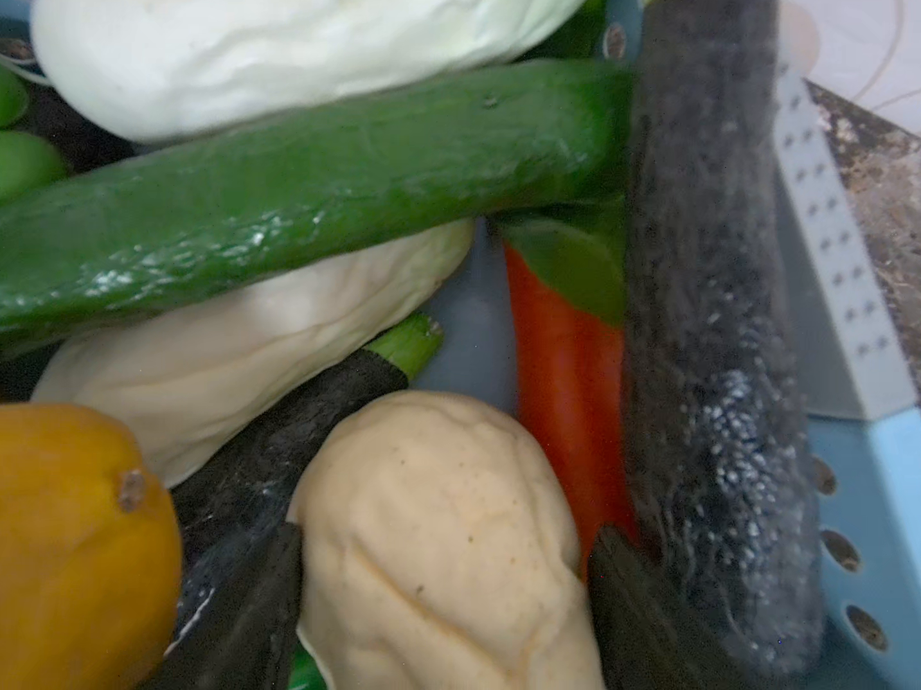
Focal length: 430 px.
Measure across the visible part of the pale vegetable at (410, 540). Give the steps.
True size ≈ 5.5 cm
Endpoints: (304, 540), (576, 540)
Apparent size = 576 − 304 = 272 px
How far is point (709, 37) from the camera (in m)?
0.07
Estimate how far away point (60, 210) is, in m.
0.08
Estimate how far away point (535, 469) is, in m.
0.10
